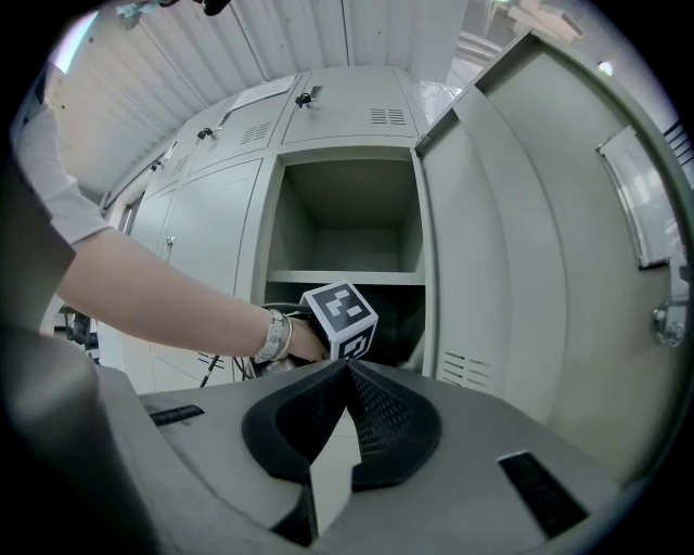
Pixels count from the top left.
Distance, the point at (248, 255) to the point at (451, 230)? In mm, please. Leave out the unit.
277

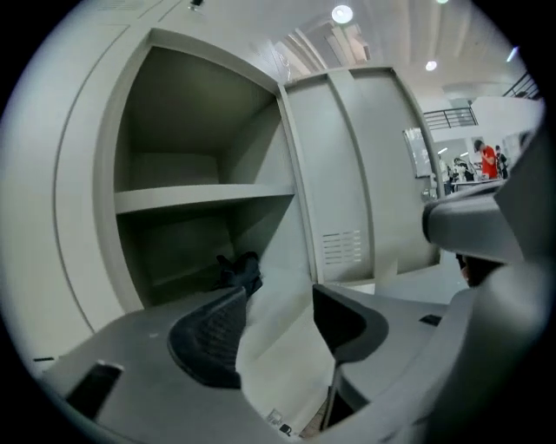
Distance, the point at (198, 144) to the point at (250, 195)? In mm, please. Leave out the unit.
354

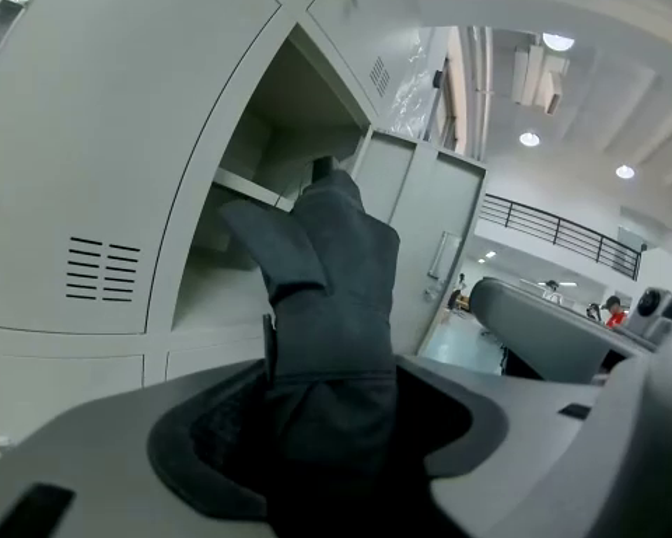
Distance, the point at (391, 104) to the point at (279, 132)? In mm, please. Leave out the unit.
360

